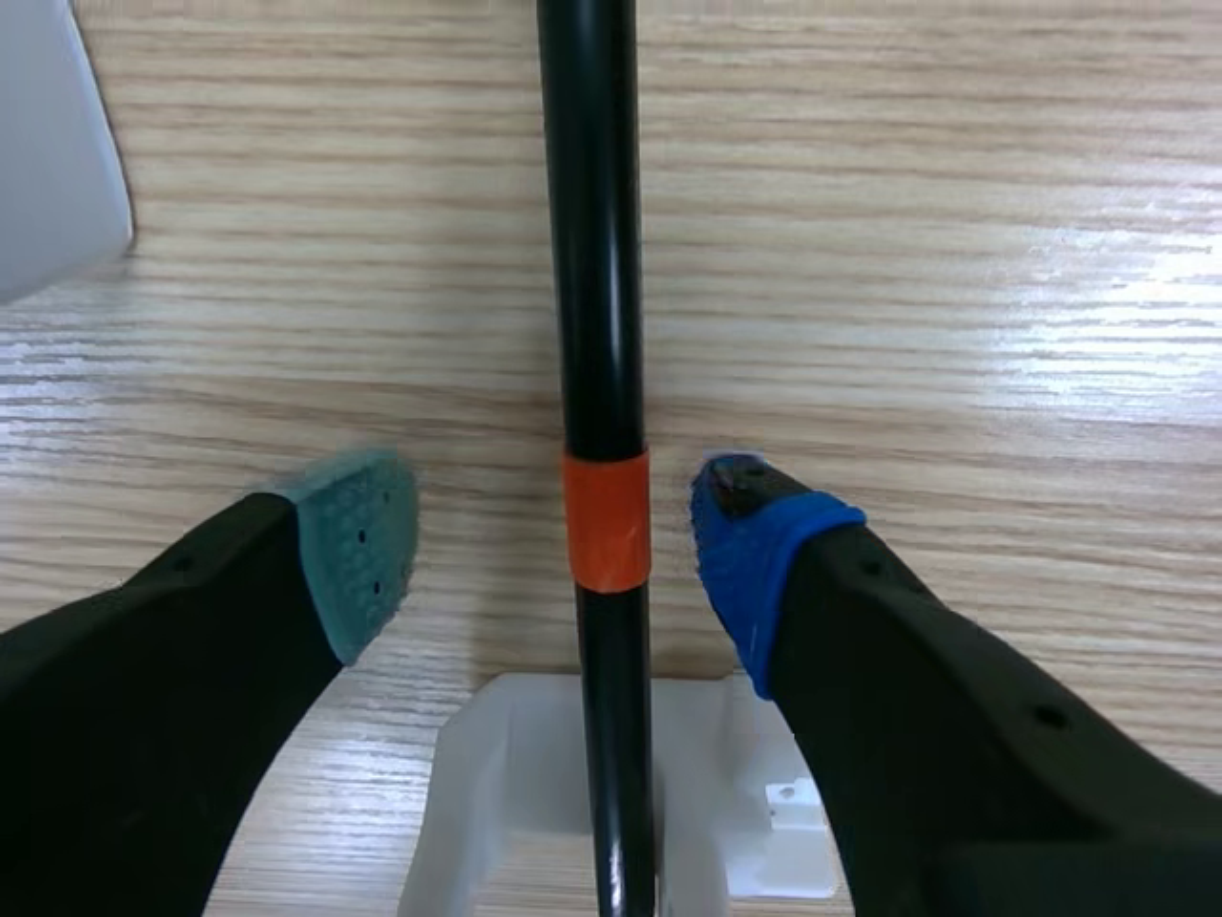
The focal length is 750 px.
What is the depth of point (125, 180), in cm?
11.7
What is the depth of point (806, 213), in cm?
11.7
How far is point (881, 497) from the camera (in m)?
0.14
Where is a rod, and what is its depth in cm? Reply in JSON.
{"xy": [587, 37], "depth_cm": 9.3}
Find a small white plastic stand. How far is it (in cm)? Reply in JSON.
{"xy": [736, 797], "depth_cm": 15.0}
